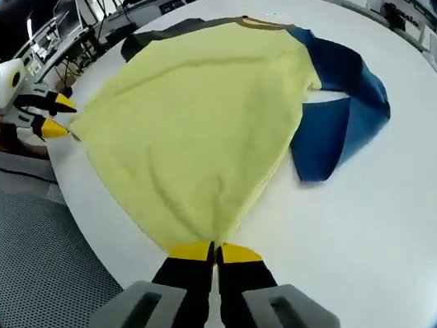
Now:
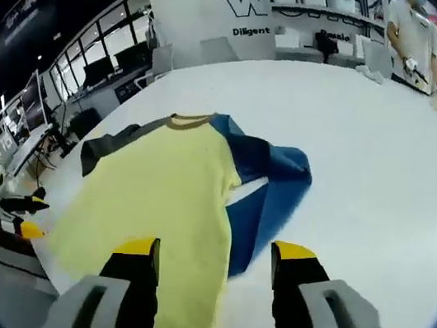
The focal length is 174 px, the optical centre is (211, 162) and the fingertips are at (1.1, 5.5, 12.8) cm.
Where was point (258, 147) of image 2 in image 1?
[348, 58]
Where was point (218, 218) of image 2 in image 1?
[292, 111]
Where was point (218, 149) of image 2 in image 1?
[296, 53]
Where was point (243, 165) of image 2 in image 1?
[325, 73]
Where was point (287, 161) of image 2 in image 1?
[374, 83]
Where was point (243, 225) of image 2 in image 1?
[325, 128]
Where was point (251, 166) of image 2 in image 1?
[334, 76]
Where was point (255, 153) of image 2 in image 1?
[342, 64]
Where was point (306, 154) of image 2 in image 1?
[385, 89]
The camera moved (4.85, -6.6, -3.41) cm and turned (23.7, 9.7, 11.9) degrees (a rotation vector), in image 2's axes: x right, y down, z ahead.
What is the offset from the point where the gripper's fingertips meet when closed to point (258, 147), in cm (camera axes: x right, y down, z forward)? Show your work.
In image 1: (348, 58)
Lens distortion: too large to triangulate
Estimated depth ≈ 24.1 cm
Right of the camera ≈ 6.7 cm
Down from the camera ≈ -2.2 cm
Offset = (right, down, depth) - fingertips = (6.7, -2.2, 24.1) - (1.1, 5.5, 12.8) = (5.6, -7.7, 11.3) cm
Between the fingers? no
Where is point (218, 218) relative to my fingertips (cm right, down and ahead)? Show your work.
In image 1: (292, 111)
Lens distortion: too large to triangulate
Estimated depth ≈ 21.2 cm
Right of the camera ≈ 0.8 cm
Down from the camera ≈ 7.2 cm
Offset = (right, down, depth) - fingertips = (0.8, 7.2, 21.2) - (1.1, 5.5, 12.8) = (-0.3, 1.7, 8.4) cm
Between the fingers? no
